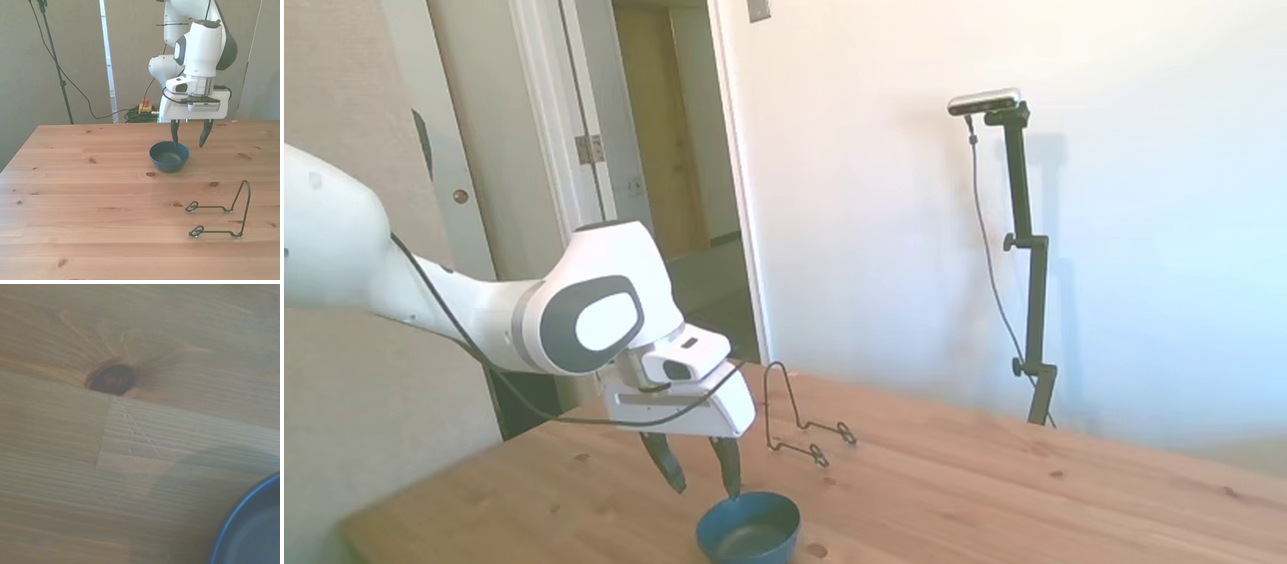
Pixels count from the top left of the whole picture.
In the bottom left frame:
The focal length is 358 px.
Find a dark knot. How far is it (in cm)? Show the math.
Position in the image: (112, 379)
Edges: (95, 374), (134, 383)
Span in pixels = √((134 − 95)² + (383 − 374)²) = 40 px
True span ≈ 2.6 cm
Depth = focal length × true span ÷ span in pixels = 358 × 2.6 ÷ 40 = 23.3 cm
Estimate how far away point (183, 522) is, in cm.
22.0
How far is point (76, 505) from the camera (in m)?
0.21
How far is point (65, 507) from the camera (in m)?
0.21
